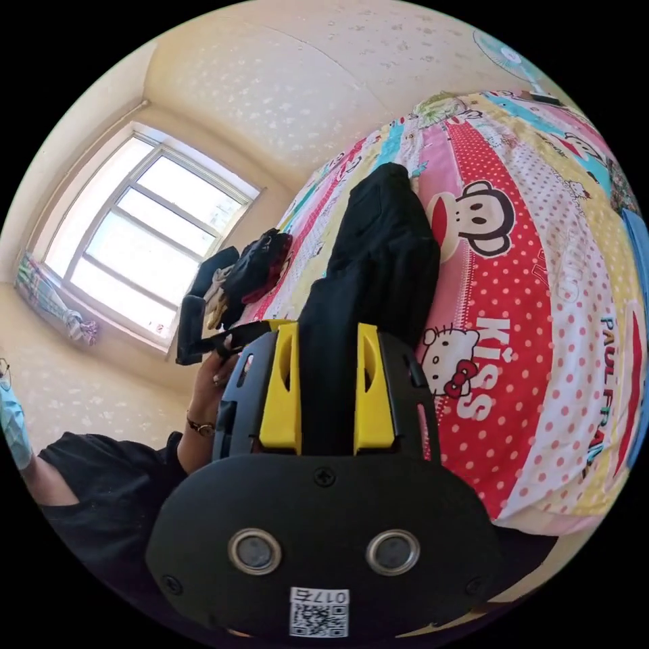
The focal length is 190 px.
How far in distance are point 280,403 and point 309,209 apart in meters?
0.992

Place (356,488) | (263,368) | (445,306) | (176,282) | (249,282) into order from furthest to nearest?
1. (176,282)
2. (249,282)
3. (445,306)
4. (263,368)
5. (356,488)

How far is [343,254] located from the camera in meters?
0.353

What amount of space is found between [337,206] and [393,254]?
1.576 feet

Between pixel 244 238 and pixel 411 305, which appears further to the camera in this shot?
pixel 244 238

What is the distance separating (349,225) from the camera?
1.219 feet

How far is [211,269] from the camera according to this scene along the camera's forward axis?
2.534ft

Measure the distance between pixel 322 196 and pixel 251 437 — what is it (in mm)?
1010

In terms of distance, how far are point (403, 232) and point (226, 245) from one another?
162.5 centimetres

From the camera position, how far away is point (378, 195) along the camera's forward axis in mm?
325

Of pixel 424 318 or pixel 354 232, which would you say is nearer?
pixel 424 318

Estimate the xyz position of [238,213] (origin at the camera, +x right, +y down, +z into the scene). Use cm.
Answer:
(-82.1, -111.1, 148.0)

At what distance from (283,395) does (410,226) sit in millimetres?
293

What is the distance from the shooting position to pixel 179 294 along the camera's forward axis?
1374 mm

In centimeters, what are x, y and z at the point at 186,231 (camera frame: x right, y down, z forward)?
(-127.1, -91.8, 131.6)

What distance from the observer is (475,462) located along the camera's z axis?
4.39 inches

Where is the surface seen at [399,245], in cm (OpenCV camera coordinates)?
(10.1, -12.0, 23.4)

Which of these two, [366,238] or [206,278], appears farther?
[206,278]

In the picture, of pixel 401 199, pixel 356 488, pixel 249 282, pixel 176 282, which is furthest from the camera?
pixel 176 282

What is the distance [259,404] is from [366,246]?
1.039ft

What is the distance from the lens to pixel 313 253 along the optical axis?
0.533m

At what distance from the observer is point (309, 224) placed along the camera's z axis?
27.53 inches

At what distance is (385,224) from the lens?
282mm
